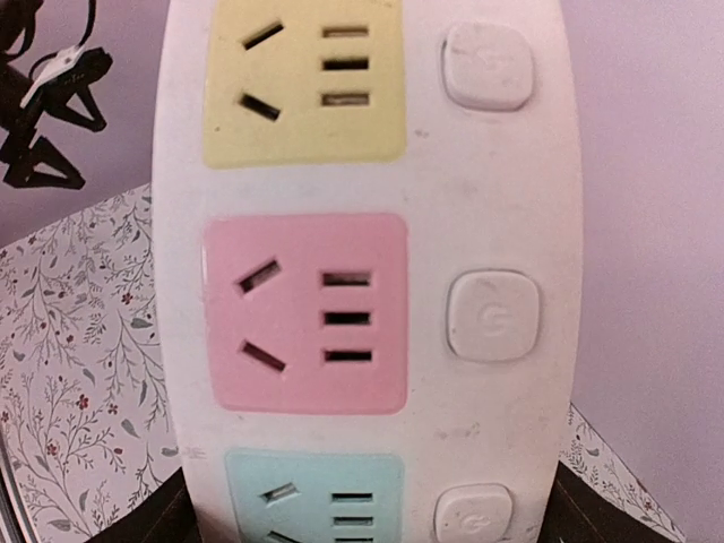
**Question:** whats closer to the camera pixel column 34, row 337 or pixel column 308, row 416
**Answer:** pixel column 308, row 416

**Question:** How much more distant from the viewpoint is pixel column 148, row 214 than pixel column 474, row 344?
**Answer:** Just about 0.520 m.

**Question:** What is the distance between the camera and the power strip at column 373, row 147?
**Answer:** The depth is 0.059 m.

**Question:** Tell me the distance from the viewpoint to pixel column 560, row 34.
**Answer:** 0.055 m from the camera.

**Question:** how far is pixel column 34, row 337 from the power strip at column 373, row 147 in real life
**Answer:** Roughly 0.593 m in a straight line.

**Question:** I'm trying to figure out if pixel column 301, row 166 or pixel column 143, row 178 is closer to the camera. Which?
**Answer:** Should be pixel column 301, row 166.

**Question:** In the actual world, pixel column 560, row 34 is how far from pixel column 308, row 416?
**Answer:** Roughly 0.083 m.

